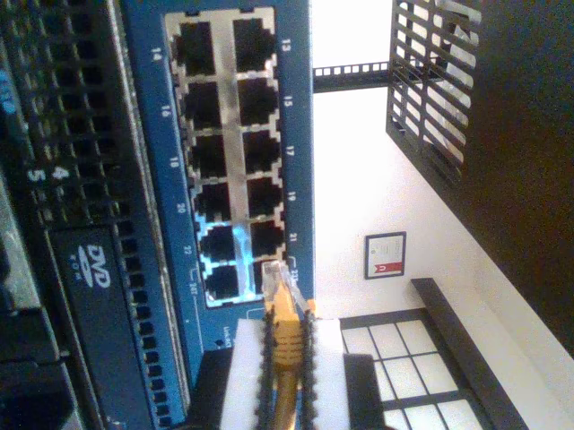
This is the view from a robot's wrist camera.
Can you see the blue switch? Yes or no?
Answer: Yes.
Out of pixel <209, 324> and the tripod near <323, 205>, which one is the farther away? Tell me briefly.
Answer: I'd need a view that shows the tripod, and this one doesn't.
